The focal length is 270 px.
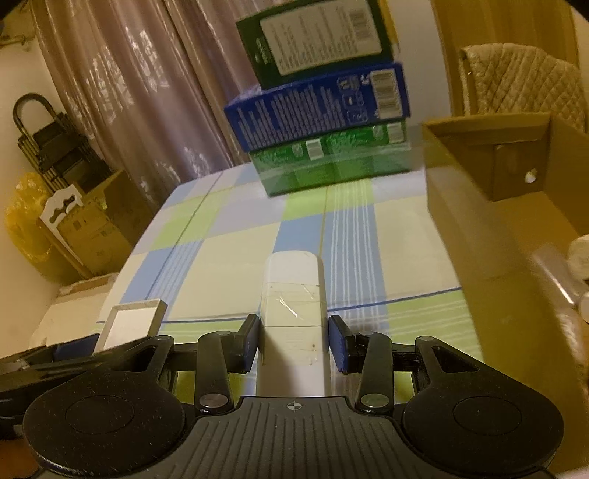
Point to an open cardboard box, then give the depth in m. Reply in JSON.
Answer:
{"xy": [479, 206], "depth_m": 0.158}

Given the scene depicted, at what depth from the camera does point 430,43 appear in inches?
18.12

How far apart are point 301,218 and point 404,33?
0.700 m

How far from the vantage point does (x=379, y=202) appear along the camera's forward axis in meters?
0.390

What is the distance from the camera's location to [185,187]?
27.47 inches

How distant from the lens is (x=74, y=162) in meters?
1.323

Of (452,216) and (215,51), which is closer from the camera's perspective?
(452,216)

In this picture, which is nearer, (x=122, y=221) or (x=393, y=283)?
(x=393, y=283)

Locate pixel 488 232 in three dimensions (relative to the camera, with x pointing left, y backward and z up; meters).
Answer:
(-0.129, -0.150, 0.015)

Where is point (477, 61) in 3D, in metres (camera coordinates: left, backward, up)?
(-0.376, -0.366, 0.395)

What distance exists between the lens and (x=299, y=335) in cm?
13.2

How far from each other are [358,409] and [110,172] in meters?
2.077

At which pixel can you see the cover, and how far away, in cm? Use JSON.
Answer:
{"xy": [133, 321], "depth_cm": 20.5}

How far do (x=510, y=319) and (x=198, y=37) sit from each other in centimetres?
151.9

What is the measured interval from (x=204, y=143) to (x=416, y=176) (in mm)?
1350

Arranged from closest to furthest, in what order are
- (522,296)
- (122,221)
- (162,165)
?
1. (522,296)
2. (122,221)
3. (162,165)

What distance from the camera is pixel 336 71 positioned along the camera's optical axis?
0.326 metres

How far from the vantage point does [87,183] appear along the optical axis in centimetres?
138.7

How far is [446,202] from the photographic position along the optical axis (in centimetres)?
24.2
